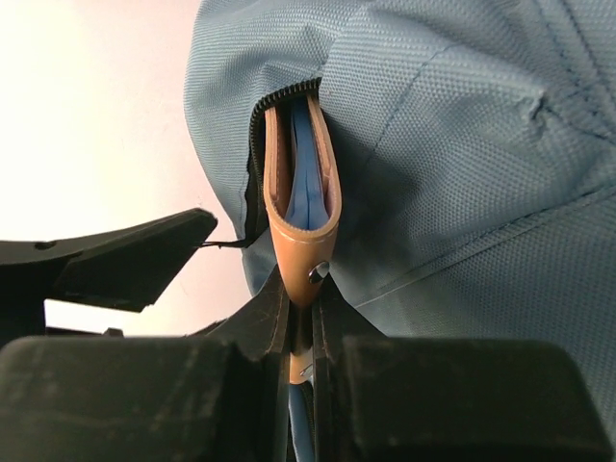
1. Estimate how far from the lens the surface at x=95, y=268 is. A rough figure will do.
19 cm.
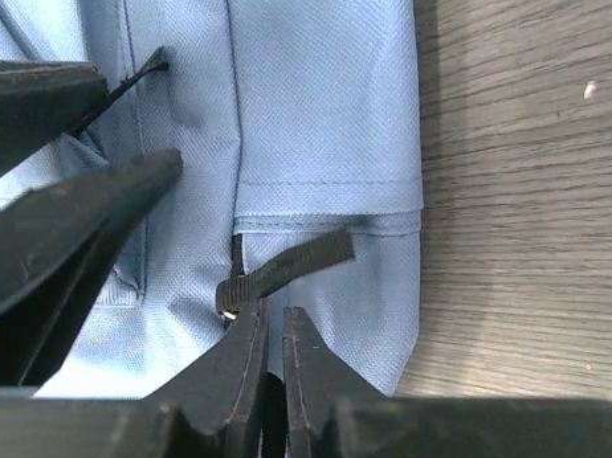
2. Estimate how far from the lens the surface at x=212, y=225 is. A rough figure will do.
16 cm.
